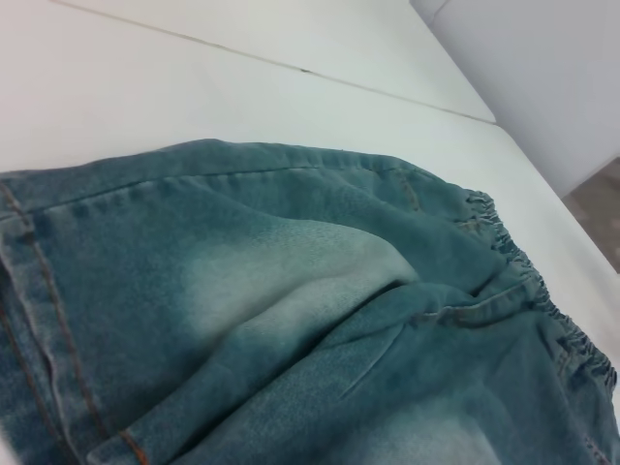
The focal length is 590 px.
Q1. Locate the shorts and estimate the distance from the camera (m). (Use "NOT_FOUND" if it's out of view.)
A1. (272, 321), 0.31m

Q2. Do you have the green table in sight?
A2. No

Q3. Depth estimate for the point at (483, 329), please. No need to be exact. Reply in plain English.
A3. The camera sees the point at (483, 329) at a depth of 0.46m.

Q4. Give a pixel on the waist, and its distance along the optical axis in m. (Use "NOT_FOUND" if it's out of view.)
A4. (542, 305), 0.55m

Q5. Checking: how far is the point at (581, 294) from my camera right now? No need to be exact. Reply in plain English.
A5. From where the picture was taken, the point at (581, 294) is about 0.67m away.

